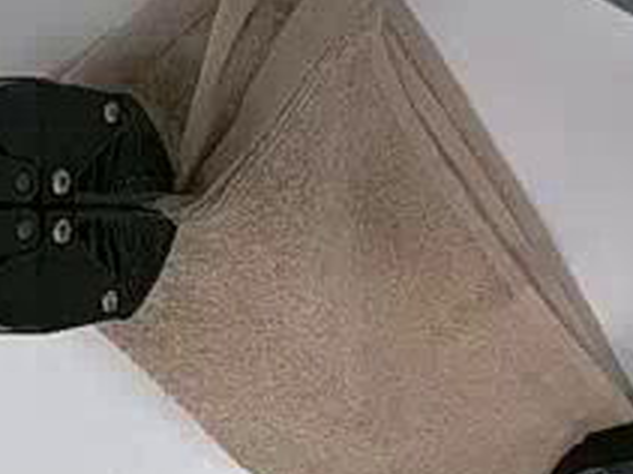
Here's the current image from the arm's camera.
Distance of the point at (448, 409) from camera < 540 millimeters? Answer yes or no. Yes
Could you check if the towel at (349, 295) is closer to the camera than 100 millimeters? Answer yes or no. No
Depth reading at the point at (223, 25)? 227 millimeters
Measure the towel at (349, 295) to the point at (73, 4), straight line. 161 millimeters
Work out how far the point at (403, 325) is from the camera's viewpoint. 319 millimeters
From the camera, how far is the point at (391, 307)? 310 millimeters
